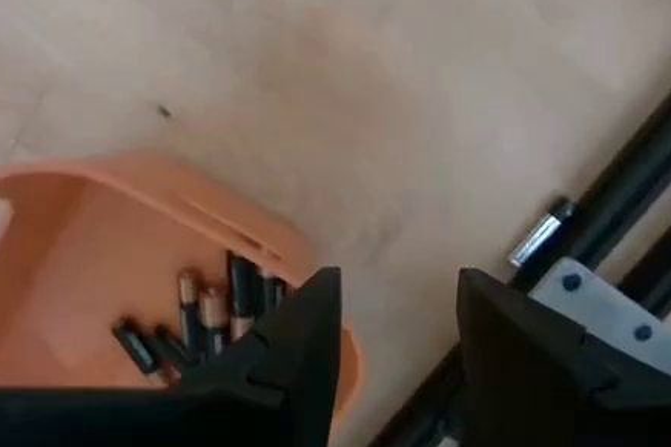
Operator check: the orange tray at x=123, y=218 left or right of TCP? left
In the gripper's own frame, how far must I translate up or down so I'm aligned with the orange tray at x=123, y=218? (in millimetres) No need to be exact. down: 36
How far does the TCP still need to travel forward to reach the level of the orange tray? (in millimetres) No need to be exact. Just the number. 120
